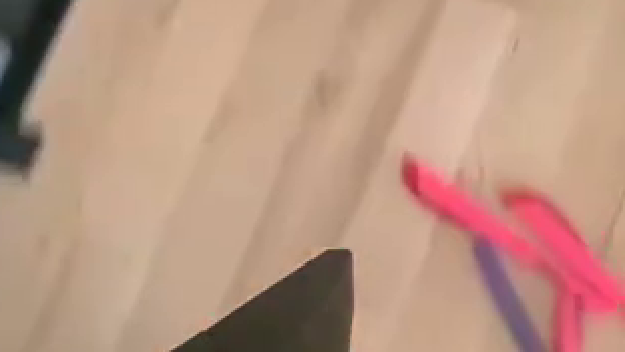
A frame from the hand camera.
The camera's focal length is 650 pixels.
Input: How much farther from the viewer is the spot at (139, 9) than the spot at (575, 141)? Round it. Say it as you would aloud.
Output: two inches
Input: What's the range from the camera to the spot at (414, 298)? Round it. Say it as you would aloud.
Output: fourteen inches
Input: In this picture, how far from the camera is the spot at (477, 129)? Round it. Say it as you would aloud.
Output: fourteen inches
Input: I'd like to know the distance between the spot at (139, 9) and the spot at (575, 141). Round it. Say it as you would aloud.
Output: ten inches
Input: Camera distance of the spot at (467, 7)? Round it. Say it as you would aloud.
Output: fourteen inches
